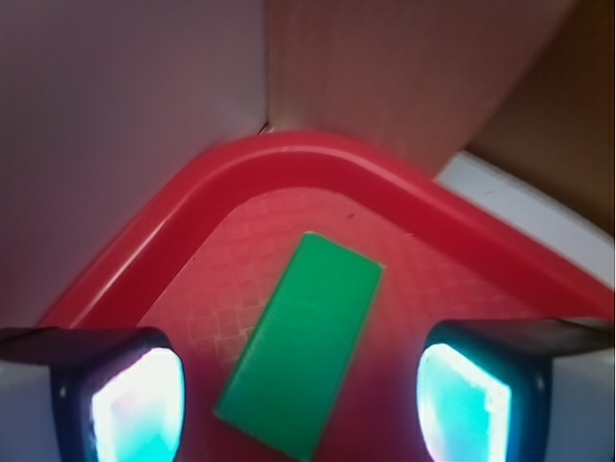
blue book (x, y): Not in view.
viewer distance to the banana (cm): Not in view.
the surface at (31,317) observed depth (cm): 10
Euclidean the surface at (152,263)–the surface at (195,254) (cm): 2
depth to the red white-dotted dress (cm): No red white-dotted dress visible.
